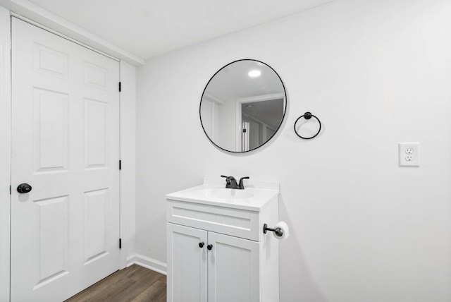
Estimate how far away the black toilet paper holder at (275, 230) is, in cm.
120.0
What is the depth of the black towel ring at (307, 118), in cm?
148.6
